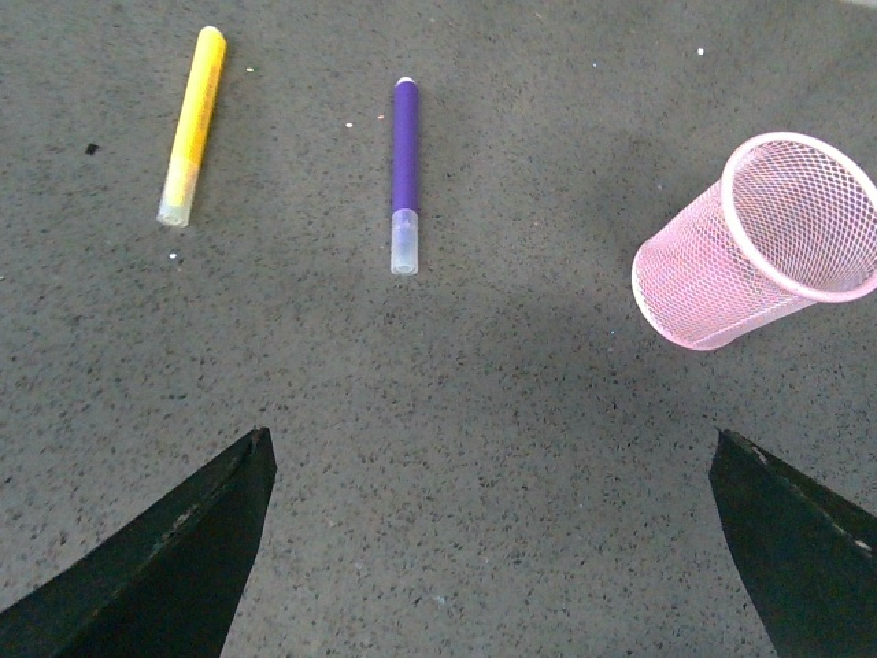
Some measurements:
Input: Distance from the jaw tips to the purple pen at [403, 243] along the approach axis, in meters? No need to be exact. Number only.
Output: 0.21
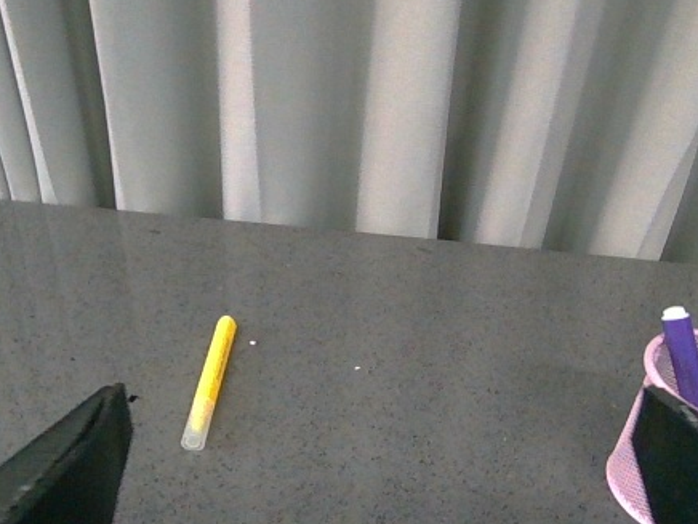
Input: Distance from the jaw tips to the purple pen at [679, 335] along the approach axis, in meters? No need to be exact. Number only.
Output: 0.22
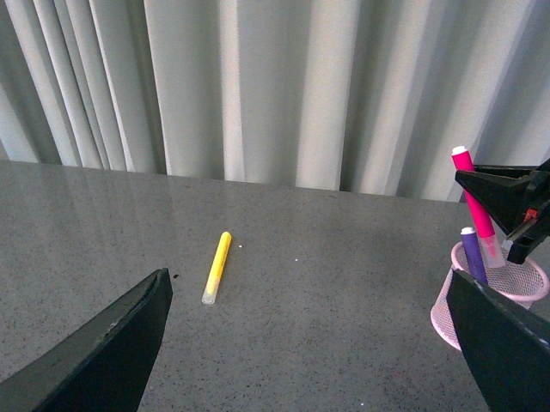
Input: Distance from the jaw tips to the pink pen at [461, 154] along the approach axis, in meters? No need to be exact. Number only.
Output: 0.22
